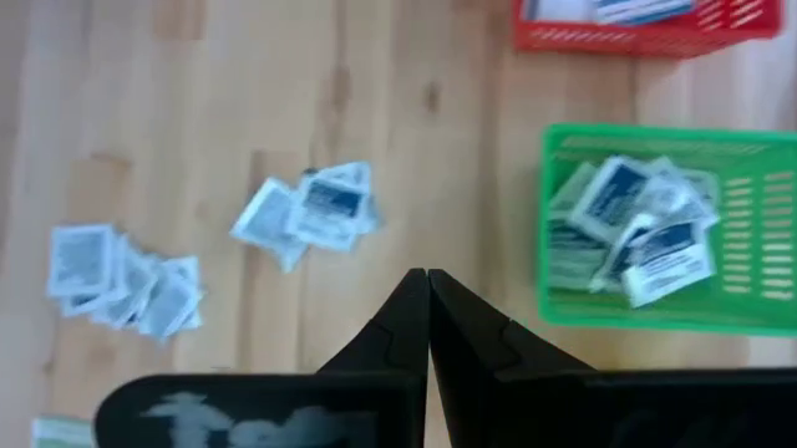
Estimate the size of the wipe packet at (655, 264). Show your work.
Physical size ~ 5.5 cm
Edge pixels: (623, 280), (706, 242)
Size in pixels = sqrt((706 - 623)**2 + (280 - 242)**2) = 91 px
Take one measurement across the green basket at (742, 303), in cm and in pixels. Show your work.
Physical size ~ 11.1 cm
Edge pixels: (665, 329), (674, 130)
Size in pixels = sqrt((674 - 665)**2 + (329 - 130)**2) = 199 px
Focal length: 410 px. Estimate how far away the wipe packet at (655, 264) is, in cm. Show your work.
Distance from the camera = focal length * physical size / size in pixels = 410 * 5.5 / 91 = 24.8 cm
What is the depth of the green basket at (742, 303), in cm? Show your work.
Distance from the camera = focal length * physical size / size in pixels = 410 * 11.1 / 199 = 22.9 cm
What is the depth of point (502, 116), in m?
0.287
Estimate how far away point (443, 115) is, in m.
0.288
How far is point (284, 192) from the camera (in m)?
0.286
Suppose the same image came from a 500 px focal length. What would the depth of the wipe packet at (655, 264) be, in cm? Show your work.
Distance from the camera = focal length * physical size / size in pixels = 500 * 5.5 / 91 = 30.2 cm
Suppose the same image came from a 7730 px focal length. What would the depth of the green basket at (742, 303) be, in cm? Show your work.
Distance from the camera = focal length * physical size / size in pixels = 7730 * 11.1 / 199 = 431.2 cm
